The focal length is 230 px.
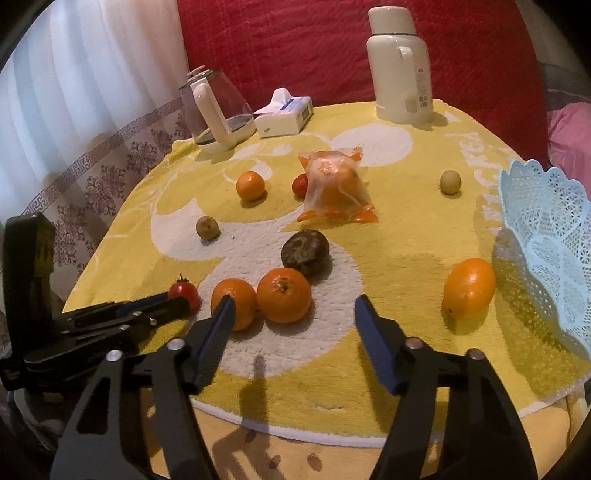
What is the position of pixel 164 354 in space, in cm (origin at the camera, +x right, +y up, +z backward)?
(-4.7, -4.1, -6.6)

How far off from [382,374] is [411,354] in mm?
14

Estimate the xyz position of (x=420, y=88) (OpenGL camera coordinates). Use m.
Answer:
(0.228, 0.277, -0.291)

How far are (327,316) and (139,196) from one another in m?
0.48

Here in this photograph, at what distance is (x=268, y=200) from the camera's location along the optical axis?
27.8 cm

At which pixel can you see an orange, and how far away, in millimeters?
(469,288), 107 millimeters

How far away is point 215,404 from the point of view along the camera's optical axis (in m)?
0.12

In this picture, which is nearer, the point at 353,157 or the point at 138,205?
the point at 353,157

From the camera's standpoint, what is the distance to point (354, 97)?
748 mm

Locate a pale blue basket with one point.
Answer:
(547, 236)

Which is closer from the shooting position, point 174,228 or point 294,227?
point 294,227

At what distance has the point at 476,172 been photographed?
21.5 centimetres

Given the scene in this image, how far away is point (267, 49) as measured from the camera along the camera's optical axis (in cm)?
70.6

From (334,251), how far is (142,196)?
436mm

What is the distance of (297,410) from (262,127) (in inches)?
18.54

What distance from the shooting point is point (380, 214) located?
8.35 inches

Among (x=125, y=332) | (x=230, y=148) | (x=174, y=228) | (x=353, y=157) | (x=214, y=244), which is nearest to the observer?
(x=125, y=332)

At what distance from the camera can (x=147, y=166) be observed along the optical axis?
2.252 ft

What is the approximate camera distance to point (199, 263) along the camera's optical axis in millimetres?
232
